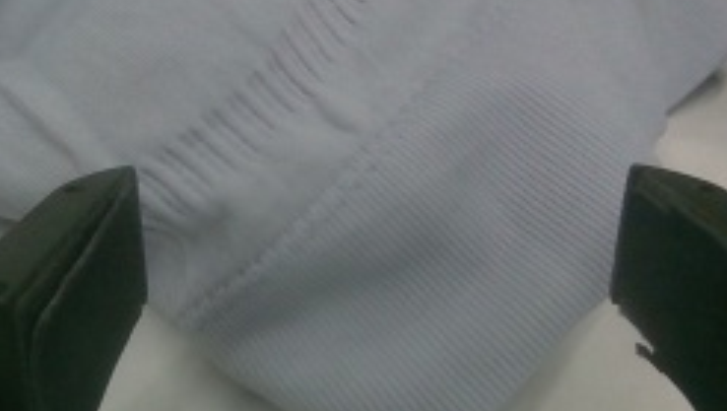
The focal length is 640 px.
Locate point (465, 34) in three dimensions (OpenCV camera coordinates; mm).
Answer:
(25, -43, 161)

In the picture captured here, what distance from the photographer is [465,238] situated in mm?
144

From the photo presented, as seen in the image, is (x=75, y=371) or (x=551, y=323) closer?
(x=75, y=371)

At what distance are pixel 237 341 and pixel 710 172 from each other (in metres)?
0.179

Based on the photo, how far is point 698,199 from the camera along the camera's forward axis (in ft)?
0.284

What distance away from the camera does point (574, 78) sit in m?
0.162

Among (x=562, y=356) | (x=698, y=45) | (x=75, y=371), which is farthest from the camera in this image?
(x=698, y=45)

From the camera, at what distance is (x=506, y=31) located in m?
0.164

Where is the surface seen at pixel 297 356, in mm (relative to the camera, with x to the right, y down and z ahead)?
(-14, 32, 138)

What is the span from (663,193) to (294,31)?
93 millimetres

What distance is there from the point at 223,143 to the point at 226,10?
0.115 ft

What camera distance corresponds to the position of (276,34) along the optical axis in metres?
0.149

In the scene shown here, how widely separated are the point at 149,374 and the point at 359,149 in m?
0.069

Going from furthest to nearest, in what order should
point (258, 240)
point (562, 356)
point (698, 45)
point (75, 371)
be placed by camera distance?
point (698, 45) → point (562, 356) → point (258, 240) → point (75, 371)

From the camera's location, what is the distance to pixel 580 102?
0.157 meters

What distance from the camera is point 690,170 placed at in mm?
229

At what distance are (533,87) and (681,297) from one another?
8.1 cm

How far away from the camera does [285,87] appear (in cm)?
14.5

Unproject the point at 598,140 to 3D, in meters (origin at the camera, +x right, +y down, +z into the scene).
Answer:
(0.054, -0.015, 0.152)

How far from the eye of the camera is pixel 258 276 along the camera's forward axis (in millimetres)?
134

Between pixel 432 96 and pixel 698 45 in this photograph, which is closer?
pixel 432 96

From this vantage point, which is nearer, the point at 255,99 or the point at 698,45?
the point at 255,99

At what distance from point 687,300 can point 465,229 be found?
0.064 metres
